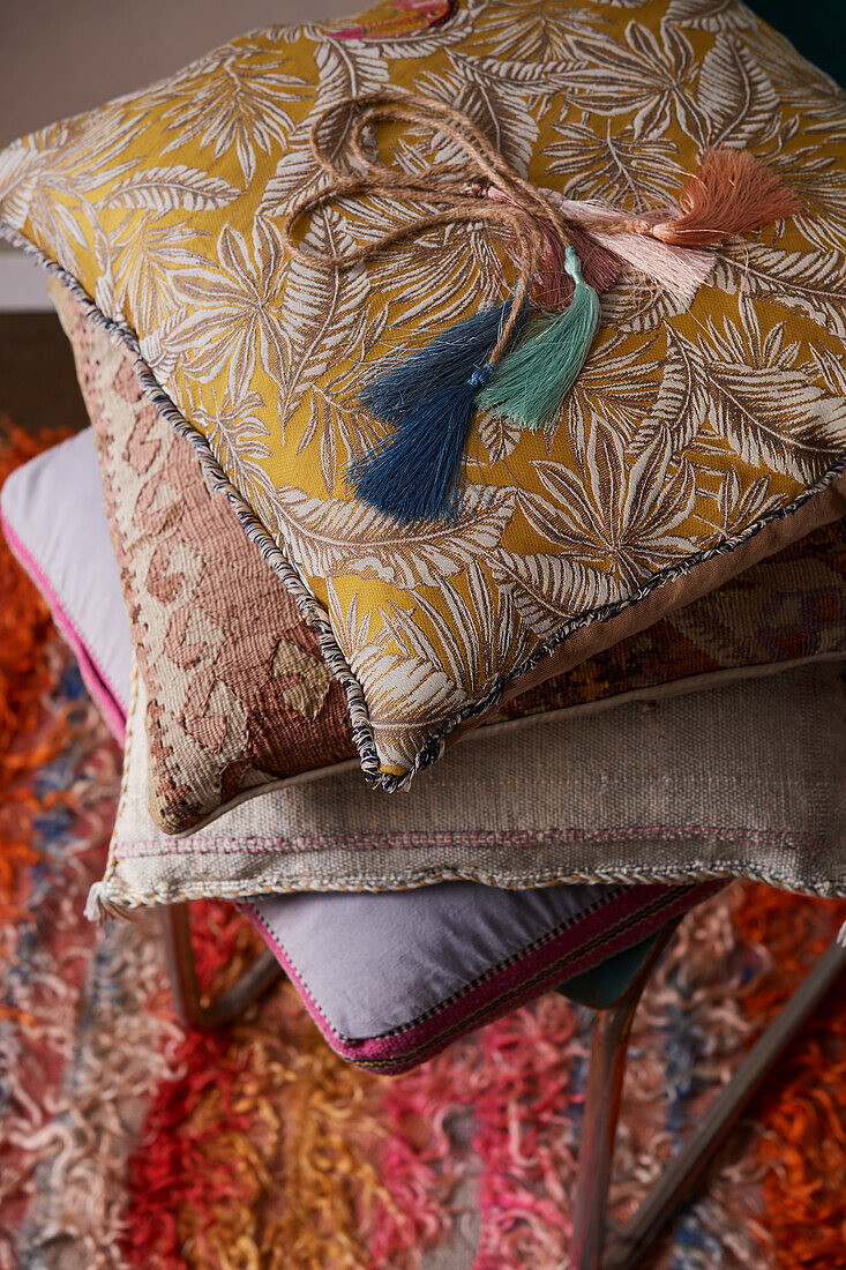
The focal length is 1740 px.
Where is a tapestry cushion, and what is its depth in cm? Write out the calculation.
Pixel: (200, 609)
Edges: (51, 281), (264, 784)
Apparent size = sqrt((264 - 51)^2 + (784 - 281)^2) = 546 px
True size ≈ 31.9 cm
Depth = focal length * true size / apparent size = 1740 * 31.9 / 546 = 101.7 cm
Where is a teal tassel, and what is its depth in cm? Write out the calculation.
Pixel: (545, 358)
Edges: (508, 418), (590, 286)
Apparent size = sqrt((590 - 508)^2 + (418 - 286)^2) = 155 px
True size ≈ 8.4 cm
Depth = focal length * true size / apparent size = 1740 * 8.4 / 155 = 94.3 cm
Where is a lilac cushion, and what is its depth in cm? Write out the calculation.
Pixel: (447, 956)
Edges: (294, 979), (721, 884)
Apparent size = sqrt((721 - 294)^2 + (979 - 884)^2) = 437 px
True size ≈ 27.2 cm
Depth = focal length * true size / apparent size = 1740 * 27.2 / 437 = 108.3 cm
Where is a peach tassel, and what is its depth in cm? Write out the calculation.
Pixel: (727, 201)
Edges: (652, 233), (780, 178)
Apparent size = sqrt((780 - 652)^2 + (233 - 178)^2) = 139 px
True size ≈ 8.0 cm
Depth = focal length * true size / apparent size = 1740 * 8.0 / 139 = 100.1 cm
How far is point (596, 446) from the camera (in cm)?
93.5
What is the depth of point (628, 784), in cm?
106.6
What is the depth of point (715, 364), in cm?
95.5
